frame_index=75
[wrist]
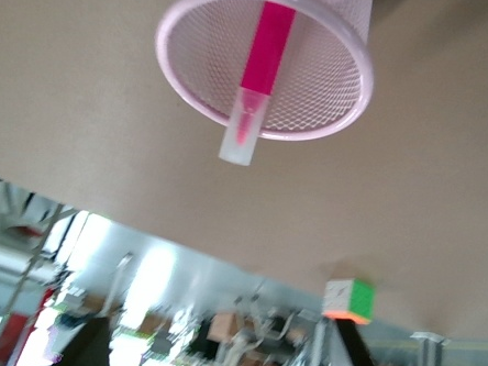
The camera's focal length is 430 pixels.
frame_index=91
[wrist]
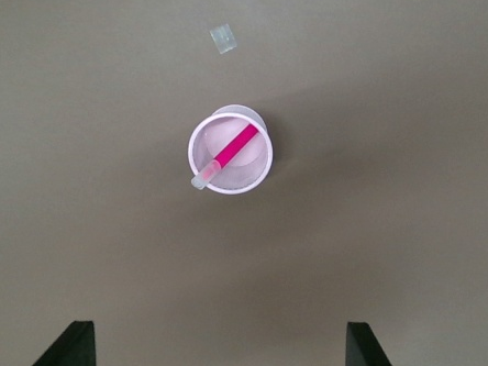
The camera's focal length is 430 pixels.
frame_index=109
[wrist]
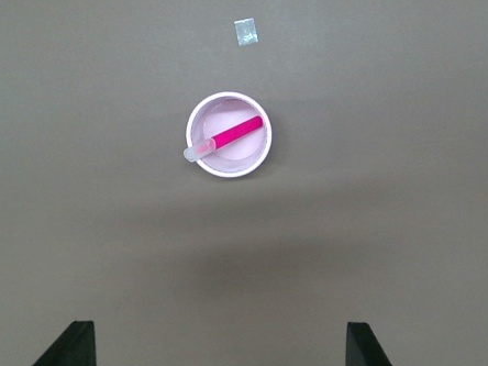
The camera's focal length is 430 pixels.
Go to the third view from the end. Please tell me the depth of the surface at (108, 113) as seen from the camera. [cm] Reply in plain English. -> Maybe 42 centimetres.
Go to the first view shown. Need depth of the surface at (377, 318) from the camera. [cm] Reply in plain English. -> Around 94 centimetres.
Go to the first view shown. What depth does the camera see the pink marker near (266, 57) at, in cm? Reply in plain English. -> Estimated at 18 centimetres.
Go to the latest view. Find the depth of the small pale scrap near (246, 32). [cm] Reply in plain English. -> Around 51 centimetres.
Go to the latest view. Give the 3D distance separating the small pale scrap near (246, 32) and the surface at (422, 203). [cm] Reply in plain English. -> Approximately 31 centimetres.
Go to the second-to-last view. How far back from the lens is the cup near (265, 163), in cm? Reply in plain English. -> 47 centimetres.
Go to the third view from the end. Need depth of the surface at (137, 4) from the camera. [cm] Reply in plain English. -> Somewhere near 28 centimetres.
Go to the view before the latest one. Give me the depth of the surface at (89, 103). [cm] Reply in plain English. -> It's about 53 centimetres away.
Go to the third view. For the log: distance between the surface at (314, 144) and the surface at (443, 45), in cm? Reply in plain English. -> About 20 centimetres, straight-line.
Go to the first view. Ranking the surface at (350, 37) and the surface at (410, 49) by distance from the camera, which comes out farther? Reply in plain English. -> The surface at (410, 49), I'd say.
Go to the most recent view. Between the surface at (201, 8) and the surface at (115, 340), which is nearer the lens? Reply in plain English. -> That's the surface at (201, 8).
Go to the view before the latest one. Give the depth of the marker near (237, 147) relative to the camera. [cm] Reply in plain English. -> The depth is 49 centimetres.
